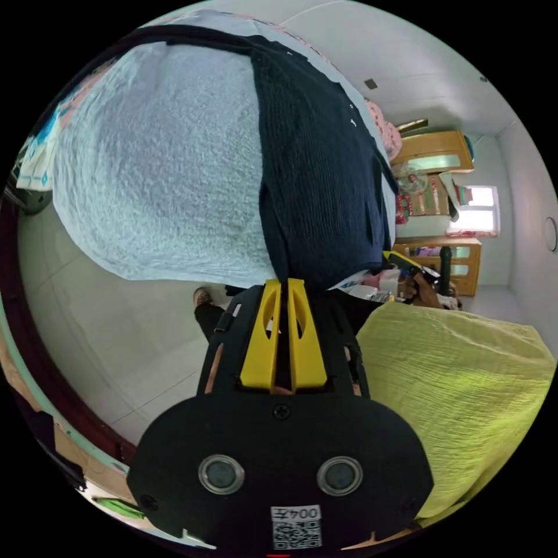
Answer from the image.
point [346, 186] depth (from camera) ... 28.1 cm
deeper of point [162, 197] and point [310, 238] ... point [310, 238]
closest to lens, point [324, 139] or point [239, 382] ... point [239, 382]
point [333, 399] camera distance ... 4.9 cm
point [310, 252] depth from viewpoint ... 21.5 cm
